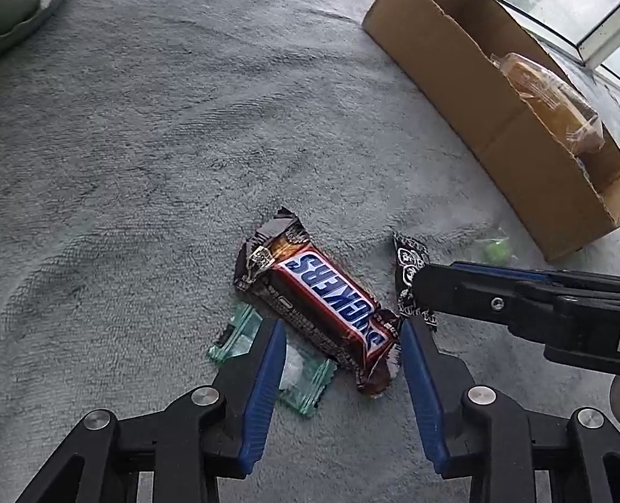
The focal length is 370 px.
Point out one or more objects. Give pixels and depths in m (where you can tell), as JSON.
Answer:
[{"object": "cardboard box", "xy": [497, 113], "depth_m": 0.211}, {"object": "clear green mint packet", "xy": [238, 339]}]

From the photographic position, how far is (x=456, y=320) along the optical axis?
0.180 m

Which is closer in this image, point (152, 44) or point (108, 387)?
point (108, 387)

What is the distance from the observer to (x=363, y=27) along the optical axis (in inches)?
10.41

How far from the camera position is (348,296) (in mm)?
144

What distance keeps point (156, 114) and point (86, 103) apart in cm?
3.9

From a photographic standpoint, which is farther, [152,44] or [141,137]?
[152,44]

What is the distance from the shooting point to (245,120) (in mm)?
182

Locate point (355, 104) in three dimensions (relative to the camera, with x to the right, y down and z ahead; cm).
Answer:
(2.8, -9.2, 22.0)

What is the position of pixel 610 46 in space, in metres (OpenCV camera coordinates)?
(0.670, -0.460, 0.535)

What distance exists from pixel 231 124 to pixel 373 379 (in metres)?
0.137

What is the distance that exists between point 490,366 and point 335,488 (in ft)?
0.343

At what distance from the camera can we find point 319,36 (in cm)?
24.0

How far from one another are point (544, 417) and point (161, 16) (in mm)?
275

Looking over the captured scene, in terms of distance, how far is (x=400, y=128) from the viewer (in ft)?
0.742

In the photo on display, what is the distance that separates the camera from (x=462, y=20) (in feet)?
1.078

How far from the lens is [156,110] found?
0.166 m
